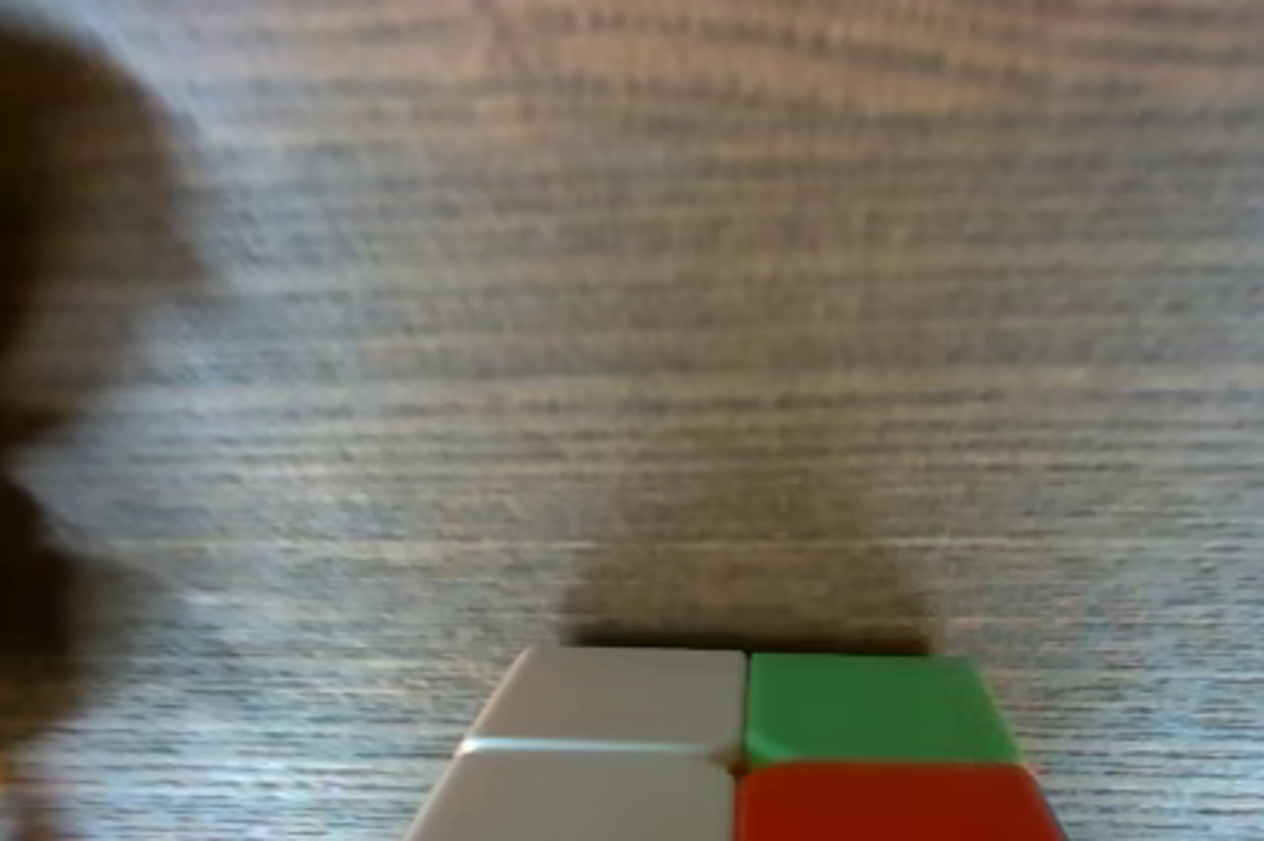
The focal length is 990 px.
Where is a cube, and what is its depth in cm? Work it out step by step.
Pixel: (836, 709)
Opposite edges: (747, 711), (992, 705)
Size in the image = √((992 − 747)² + (711 − 705)²) = 245 px
Actual size ≈ 2.3 cm
Depth = focal length × actual size / size in the image = 990 × 2.3 / 245 = 9.3 cm
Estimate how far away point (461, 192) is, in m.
0.097
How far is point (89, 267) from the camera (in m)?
0.100
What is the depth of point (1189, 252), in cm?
9.7
